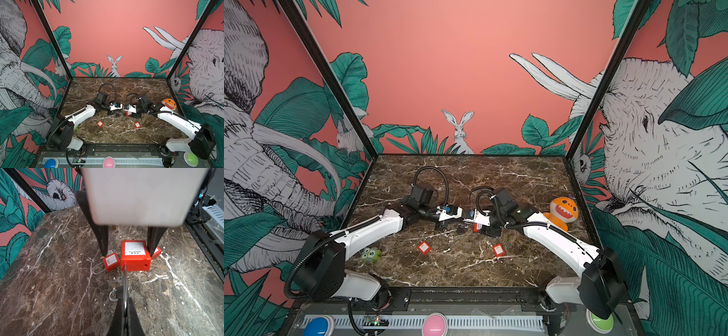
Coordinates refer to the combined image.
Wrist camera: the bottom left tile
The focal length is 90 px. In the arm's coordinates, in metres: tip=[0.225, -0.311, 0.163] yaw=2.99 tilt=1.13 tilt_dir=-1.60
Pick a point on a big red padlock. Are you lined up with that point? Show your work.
Big red padlock: at (136, 258)
Going straight down, the gripper lands at: (140, 315)
Gap right in the picture ≈ 0.015 m, after correcting for the viewing angle (in raw pixels, the point is left of the landing spot)
Gap up in the picture ≈ 0.047 m
Picture right, in the arm's axes = (cos(yaw), sin(yaw)) = (cos(2.99), sin(2.99)) = (-0.989, 0.151)
Picture up, in the arm's axes = (-sin(yaw), cos(yaw)) = (-0.151, -0.989)
Move = gap right × picture right + gap up × picture up = 0.015 × (-0.989, 0.151) + 0.047 × (-0.151, -0.989) = (-0.022, -0.044) m
New position = tip + move = (0.225, -0.311) + (-0.022, -0.044) = (0.203, -0.355) m
Distance to move = √((-0.022)² + (-0.044)²) = 0.049 m
Lined up (within 0.02 m)? 0.049 ≥ 0.02, so no
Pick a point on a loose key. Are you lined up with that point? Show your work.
Loose key: at (116, 280)
Going straight down, the gripper lands at: (140, 315)
Gap right in the picture ≈ -0.058 m
Gap up in the picture ≈ 0.078 m
Picture right, in the arm's axes = (cos(yaw), sin(yaw)) = (cos(2.99), sin(2.99)) = (-0.989, 0.151)
Picture up, in the arm's axes = (-sin(yaw), cos(yaw)) = (-0.151, -0.989)
Move = gap right × picture right + gap up × picture up = -0.058 × (-0.989, 0.151) + 0.078 × (-0.151, -0.989) = (0.046, -0.086) m
New position = tip + move = (0.225, -0.311) + (0.046, -0.086) = (0.271, -0.397) m
Distance to move = √(0.046² + (-0.086)²) = 0.098 m
Lined up (within 0.02 m)? 0.098 ≥ 0.02, so no
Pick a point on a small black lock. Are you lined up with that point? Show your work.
Small black lock: at (117, 294)
Going straight down, the gripper lands at: (140, 315)
Gap right in the picture ≈ -0.052 m
Gap up in the picture ≈ 0.041 m
Picture right, in the arm's axes = (cos(yaw), sin(yaw)) = (cos(2.99), sin(2.99)) = (-0.989, 0.151)
Picture up, in the arm's axes = (-sin(yaw), cos(yaw)) = (-0.151, -0.989)
Move = gap right × picture right + gap up × picture up = -0.052 × (-0.989, 0.151) + 0.041 × (-0.151, -0.989) = (0.045, -0.048) m
New position = tip + move = (0.225, -0.311) + (0.045, -0.048) = (0.270, -0.359) m
Distance to move = √(0.045² + (-0.048)²) = 0.066 m
Lined up (within 0.02 m)? 0.066 ≥ 0.02, so no
